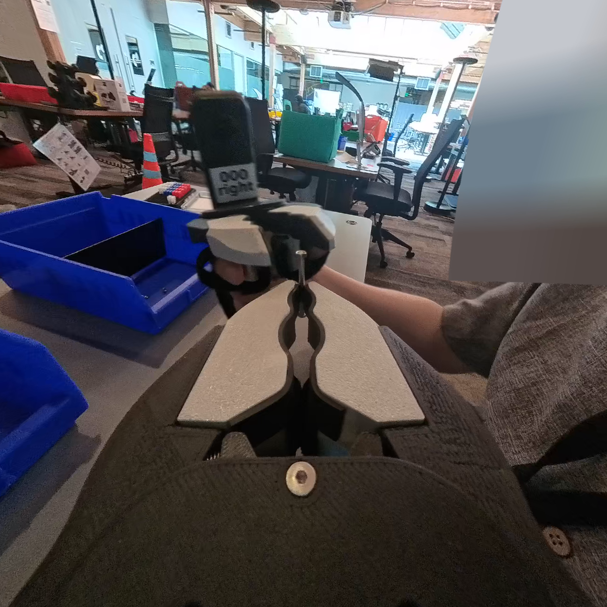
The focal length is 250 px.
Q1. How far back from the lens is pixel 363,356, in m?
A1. 0.08

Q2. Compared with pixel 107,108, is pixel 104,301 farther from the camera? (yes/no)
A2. No

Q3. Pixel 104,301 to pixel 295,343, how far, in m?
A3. 0.26

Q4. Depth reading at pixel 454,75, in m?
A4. 4.99

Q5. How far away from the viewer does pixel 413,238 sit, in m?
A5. 2.72

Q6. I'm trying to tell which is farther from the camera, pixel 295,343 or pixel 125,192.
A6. pixel 125,192

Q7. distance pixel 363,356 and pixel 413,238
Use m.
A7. 2.96

